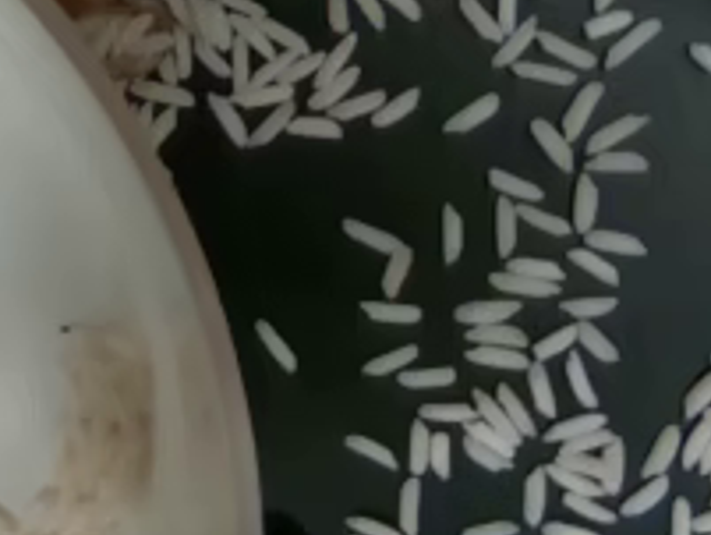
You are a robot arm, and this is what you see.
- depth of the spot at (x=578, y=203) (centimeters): 13.4
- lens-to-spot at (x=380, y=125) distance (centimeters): 13.1
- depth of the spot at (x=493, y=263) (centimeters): 13.5
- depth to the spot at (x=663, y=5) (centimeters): 13.1
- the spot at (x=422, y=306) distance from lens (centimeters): 13.5
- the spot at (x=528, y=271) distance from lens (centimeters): 13.5
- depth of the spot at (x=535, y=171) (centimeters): 13.3
